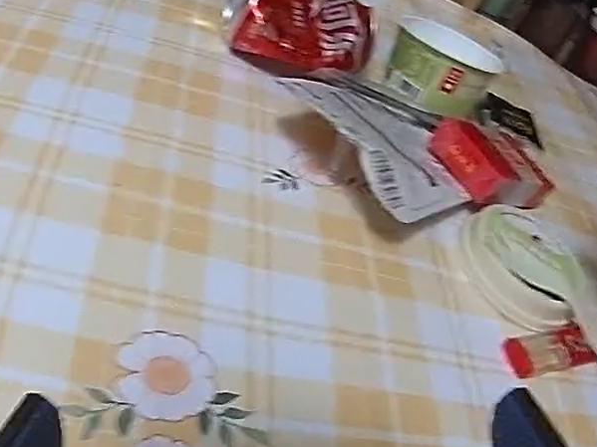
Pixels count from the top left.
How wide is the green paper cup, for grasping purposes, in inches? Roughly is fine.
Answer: 3
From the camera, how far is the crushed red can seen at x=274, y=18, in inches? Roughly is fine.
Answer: 15
